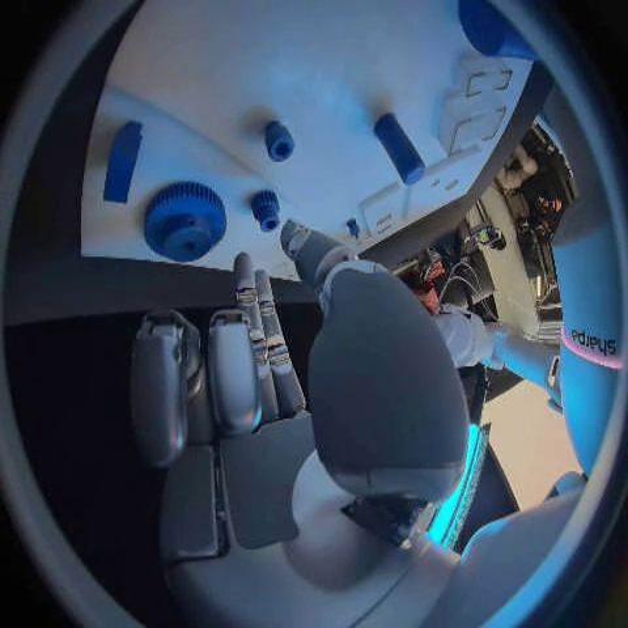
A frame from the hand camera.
1. Distance of the blue gear located at 185,220 relative to the point at 223,296? Don't guess: give skip if it isn't shown.
~203 millimeters
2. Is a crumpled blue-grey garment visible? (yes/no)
no
3. In terms of distance to the camera, which is greater: the point at 352,157 or the point at 420,224?
the point at 420,224
